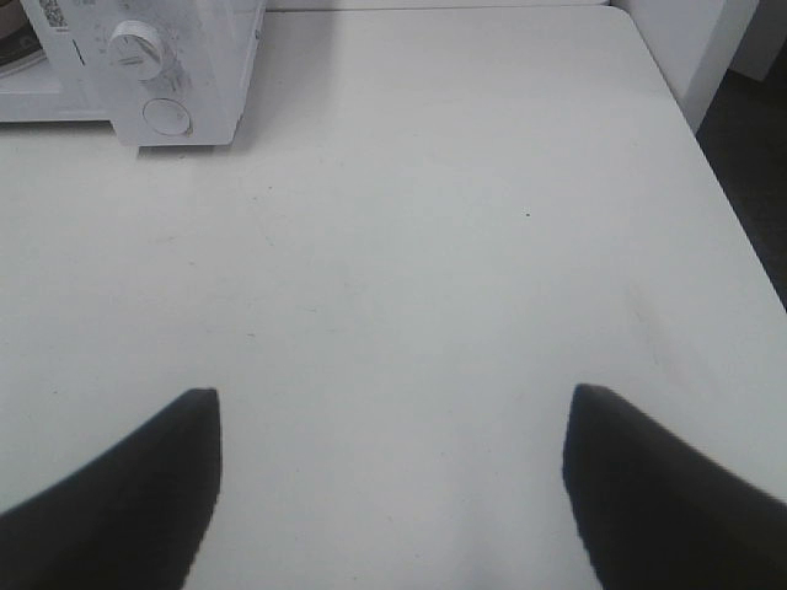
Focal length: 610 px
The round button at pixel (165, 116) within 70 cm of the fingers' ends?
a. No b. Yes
b
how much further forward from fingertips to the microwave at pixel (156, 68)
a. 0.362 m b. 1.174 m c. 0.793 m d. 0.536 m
a
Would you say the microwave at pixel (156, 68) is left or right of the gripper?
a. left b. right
a
